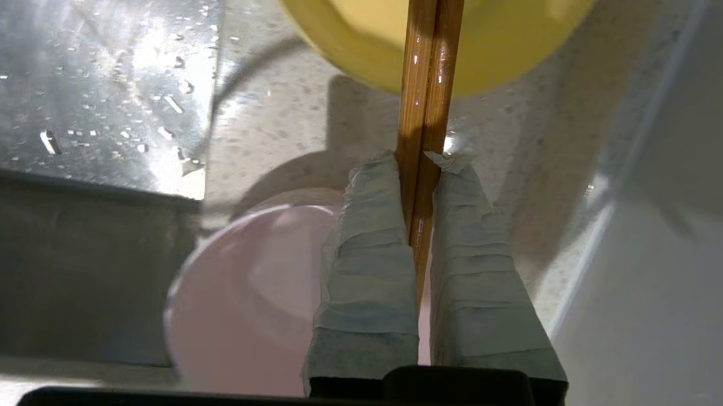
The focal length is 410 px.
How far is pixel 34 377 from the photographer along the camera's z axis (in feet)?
0.820

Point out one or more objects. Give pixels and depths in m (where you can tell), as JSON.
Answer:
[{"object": "counter", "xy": [272, 130], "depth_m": 0.199}, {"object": "yellow bowl", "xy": [348, 47]}]

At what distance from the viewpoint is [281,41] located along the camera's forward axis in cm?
18.5

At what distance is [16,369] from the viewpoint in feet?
0.828

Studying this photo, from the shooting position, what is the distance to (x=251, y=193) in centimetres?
21.0
